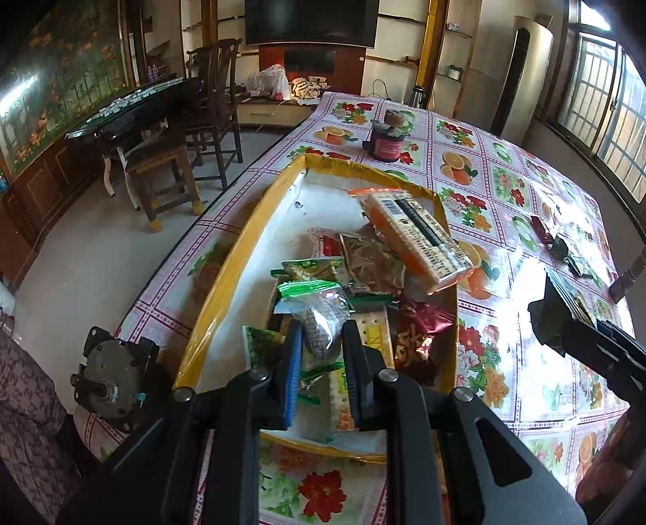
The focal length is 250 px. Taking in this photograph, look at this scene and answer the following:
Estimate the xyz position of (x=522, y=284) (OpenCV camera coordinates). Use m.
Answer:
(0.262, 0.022, 0.246)

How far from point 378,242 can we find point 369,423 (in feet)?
0.65

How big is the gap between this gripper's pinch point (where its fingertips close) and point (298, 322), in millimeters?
23

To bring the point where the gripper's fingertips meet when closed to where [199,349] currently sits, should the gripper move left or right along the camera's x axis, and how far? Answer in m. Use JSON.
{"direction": "left", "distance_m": 0.083}

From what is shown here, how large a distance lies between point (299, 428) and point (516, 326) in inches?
9.71

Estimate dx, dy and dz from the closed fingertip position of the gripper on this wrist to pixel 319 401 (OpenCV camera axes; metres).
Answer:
(-0.001, 0.059, 0.025)

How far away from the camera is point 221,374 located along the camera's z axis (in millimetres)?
164

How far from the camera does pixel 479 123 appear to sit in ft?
5.28

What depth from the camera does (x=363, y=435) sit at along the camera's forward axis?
14.9 cm

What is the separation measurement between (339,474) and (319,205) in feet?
0.90

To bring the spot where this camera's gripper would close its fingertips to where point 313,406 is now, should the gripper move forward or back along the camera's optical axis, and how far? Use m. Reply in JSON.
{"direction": "forward", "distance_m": 0.026}

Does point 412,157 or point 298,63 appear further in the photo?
point 298,63

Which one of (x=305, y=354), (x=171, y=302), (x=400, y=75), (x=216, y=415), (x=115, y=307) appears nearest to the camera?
(x=216, y=415)

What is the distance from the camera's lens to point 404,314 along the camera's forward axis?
18.0 centimetres

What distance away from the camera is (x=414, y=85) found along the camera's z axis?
1698 millimetres

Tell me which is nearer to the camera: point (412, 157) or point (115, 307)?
point (412, 157)

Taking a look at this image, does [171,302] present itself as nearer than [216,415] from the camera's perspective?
No

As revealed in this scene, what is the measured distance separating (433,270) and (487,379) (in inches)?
5.00

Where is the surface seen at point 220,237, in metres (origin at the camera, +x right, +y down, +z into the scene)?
(-0.108, -0.032, 0.251)

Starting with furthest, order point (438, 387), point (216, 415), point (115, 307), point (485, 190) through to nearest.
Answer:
point (115, 307), point (485, 190), point (438, 387), point (216, 415)

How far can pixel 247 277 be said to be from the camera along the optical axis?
213mm

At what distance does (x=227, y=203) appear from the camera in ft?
0.94

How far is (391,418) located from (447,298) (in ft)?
0.54

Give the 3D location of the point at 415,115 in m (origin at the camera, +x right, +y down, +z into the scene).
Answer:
(0.215, -0.345, 0.461)

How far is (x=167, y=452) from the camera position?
0.131ft

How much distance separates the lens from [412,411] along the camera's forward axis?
0.198 feet

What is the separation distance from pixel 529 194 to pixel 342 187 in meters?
0.40
